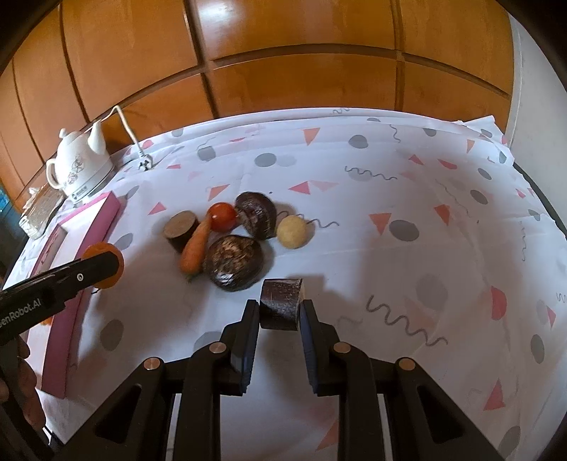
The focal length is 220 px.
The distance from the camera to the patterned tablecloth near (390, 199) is 20.9 centimetres.
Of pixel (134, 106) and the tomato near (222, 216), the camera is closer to the tomato near (222, 216).
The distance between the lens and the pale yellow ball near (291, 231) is 17.2 centimetres.
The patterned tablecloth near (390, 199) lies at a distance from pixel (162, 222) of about 25.8 centimetres.
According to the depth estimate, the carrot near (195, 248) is 16.9 centimetres from the camera.
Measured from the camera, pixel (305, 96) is 35.1 centimetres away.
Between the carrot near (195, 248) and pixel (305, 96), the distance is 36.8 centimetres.
